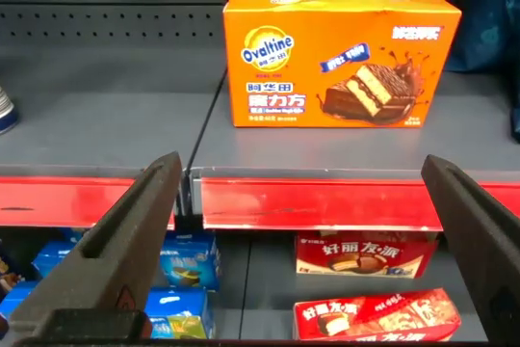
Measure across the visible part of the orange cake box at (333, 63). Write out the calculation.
Actual size ≈ 17.0 cm
Endpoints: (228, 63), (443, 63)
Size in the image = 443 - 228 = 215 px
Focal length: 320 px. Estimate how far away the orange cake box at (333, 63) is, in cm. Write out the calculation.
Depth = focal length × actual size / size in the image = 320 × 17.0 / 215 = 25.3 cm
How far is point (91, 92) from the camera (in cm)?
35.4
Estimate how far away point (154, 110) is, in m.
0.319
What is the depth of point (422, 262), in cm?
55.0
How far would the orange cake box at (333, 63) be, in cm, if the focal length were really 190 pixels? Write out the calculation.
Depth = focal length × actual size / size in the image = 190 × 17.0 / 215 = 15.0 cm
